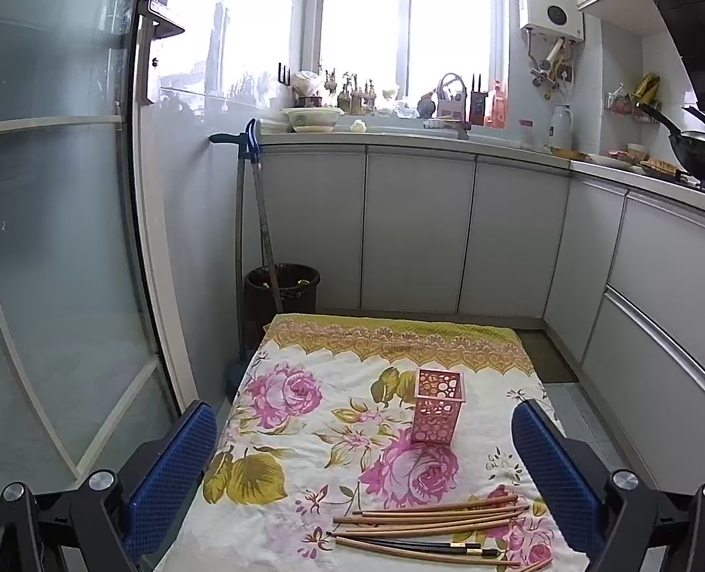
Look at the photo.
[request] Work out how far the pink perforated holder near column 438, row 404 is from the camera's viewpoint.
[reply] 517 mm
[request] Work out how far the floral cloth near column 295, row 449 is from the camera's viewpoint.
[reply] 532 mm
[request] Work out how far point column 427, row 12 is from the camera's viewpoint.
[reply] 1584 mm
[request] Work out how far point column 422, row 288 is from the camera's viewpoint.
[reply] 1457 mm
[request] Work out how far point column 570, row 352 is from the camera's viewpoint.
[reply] 1197 mm
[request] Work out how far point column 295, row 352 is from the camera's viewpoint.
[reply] 772 mm
